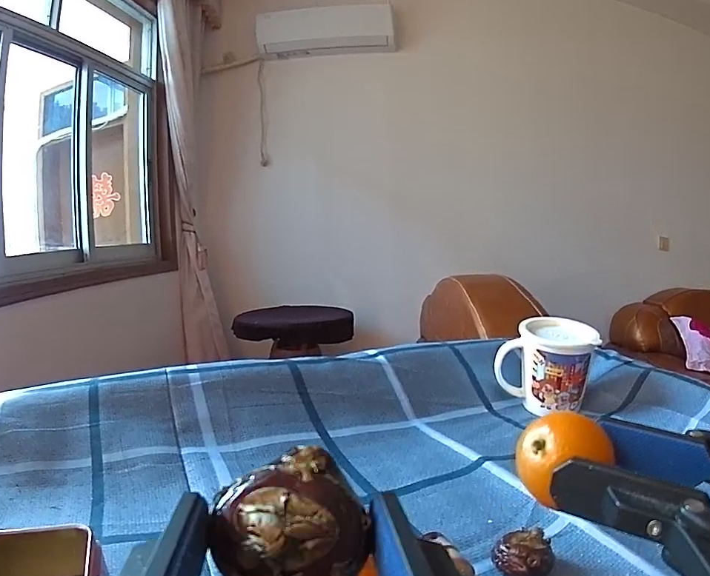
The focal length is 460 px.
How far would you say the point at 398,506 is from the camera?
10.2cm

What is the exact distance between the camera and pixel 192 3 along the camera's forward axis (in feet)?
7.21

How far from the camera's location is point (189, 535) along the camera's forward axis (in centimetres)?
8.5

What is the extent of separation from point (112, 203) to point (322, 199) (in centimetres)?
115.4

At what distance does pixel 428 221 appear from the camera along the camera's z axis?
101.09 inches

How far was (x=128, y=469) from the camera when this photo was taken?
1.025 ft

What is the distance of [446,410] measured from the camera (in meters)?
0.48

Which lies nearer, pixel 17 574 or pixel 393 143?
pixel 17 574

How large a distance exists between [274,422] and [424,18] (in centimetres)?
279.2

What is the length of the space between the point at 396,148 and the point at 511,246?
85.4 centimetres

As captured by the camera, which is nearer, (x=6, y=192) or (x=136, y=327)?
(x=6, y=192)

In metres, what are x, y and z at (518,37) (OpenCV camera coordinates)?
(1.063, -1.626, 2.424)

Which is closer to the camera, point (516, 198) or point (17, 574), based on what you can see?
point (17, 574)

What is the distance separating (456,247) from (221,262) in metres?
1.37

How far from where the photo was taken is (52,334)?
1.33 m

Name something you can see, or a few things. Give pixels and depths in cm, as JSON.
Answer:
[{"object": "metal tin", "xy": [2, 548], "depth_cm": 15.7}, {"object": "dark brown mangosteen", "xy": [292, 536], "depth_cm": 9.2}, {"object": "dark wrinkled fruit", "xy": [522, 552], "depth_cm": 21.3}, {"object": "blue checked tablecloth", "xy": [224, 429], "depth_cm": 38.2}, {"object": "stool", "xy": [292, 326], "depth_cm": 208.3}, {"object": "printed mug", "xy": [553, 374], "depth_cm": 46.1}]

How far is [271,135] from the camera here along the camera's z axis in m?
2.57

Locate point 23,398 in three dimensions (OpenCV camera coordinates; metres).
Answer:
(-0.320, 0.093, 0.344)
